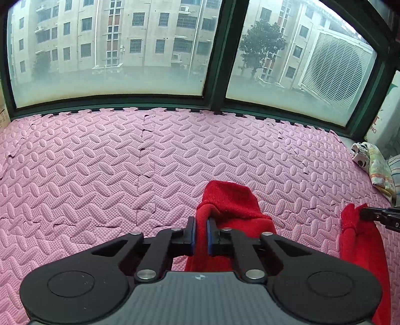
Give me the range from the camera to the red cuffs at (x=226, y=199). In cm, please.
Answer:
18.2 cm
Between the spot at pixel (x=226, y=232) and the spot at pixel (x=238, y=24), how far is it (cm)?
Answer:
39.6 cm
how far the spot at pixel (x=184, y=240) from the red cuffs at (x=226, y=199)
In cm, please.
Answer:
8.9 cm
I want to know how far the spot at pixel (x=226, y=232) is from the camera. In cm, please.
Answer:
10.5 cm
